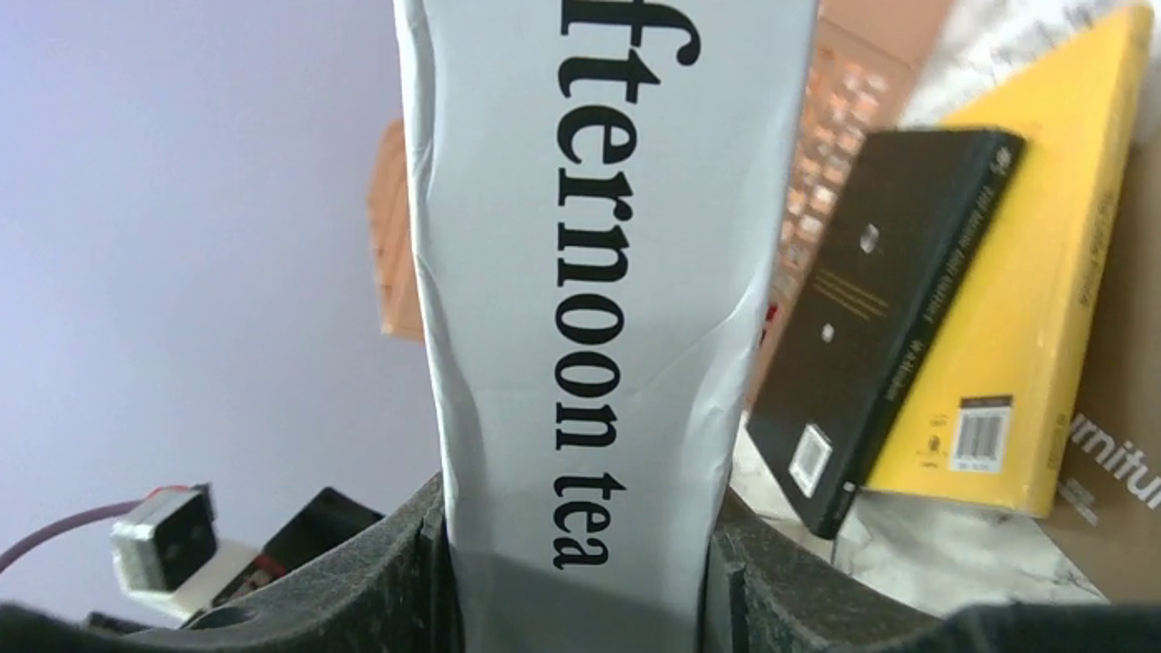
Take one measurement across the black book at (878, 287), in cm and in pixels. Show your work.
Actual size ~ 21.4 cm
Opposite edges: (785, 492), (951, 130)
Size in the image = sqrt((951 - 785)**2 + (492 - 130)**2) = 398 px
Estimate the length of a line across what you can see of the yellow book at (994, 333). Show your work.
Actual size ~ 21.0 cm
Opposite edges: (959, 501), (1054, 52)
Size in the image = sqrt((1054 - 959)**2 + (501 - 52)**2) = 459 px
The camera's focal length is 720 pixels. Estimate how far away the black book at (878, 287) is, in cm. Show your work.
Depth = focal length * actual size / size in the image = 720 * 21.4 / 398 = 38.7 cm
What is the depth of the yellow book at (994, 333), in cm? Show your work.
Depth = focal length * actual size / size in the image = 720 * 21.0 / 459 = 32.9 cm
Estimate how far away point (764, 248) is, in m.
0.083
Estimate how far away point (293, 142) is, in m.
0.677
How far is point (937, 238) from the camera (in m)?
0.344
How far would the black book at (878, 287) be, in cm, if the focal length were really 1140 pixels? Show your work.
Depth = focal length * actual size / size in the image = 1140 * 21.4 / 398 = 61.3 cm
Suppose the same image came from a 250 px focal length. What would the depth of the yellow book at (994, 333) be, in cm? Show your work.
Depth = focal length * actual size / size in the image = 250 * 21.0 / 459 = 11.4 cm
